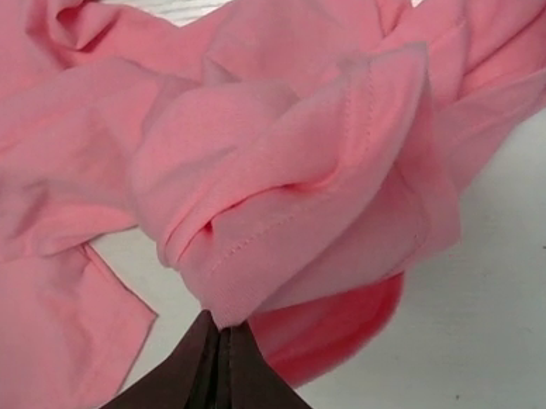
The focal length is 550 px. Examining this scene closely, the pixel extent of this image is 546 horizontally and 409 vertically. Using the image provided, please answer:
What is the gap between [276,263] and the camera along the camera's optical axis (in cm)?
14.2

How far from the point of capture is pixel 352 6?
28.7 cm

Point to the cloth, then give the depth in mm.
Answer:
(241, 280), 138 mm

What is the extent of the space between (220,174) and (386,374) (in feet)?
0.708

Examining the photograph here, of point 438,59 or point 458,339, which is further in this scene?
point 458,339

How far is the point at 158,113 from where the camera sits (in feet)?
0.960

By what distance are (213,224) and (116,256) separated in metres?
0.212

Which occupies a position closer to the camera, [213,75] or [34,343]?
[213,75]

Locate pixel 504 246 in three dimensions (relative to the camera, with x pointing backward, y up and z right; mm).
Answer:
(-295, -23, 122)

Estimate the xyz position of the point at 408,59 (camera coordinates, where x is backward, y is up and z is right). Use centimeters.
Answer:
(-15.7, 3.9, 3.7)

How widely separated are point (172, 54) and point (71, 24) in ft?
0.207

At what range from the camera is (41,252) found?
0.344 metres

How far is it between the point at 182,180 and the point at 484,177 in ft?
0.614

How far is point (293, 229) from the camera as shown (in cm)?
14.3

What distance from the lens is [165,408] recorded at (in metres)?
0.079

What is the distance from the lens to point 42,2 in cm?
32.0

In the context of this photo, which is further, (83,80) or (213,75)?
(83,80)

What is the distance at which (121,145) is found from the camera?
31.0cm
